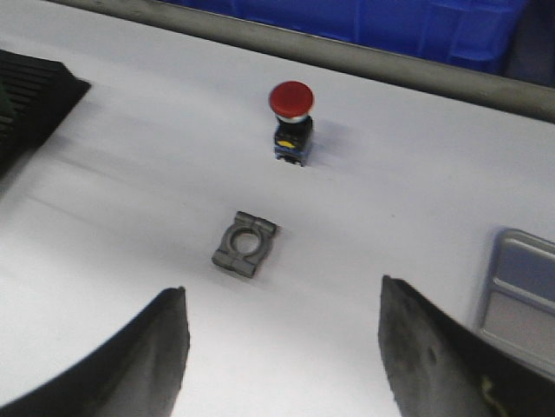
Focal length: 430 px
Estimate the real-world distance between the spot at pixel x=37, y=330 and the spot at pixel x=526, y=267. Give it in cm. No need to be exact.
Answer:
40 cm
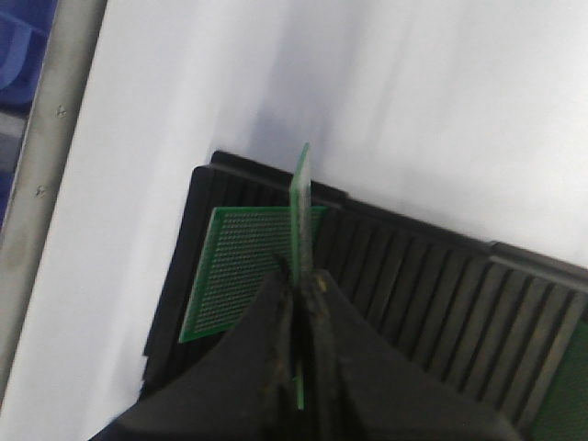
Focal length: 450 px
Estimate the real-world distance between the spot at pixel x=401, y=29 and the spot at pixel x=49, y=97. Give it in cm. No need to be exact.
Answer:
23 cm
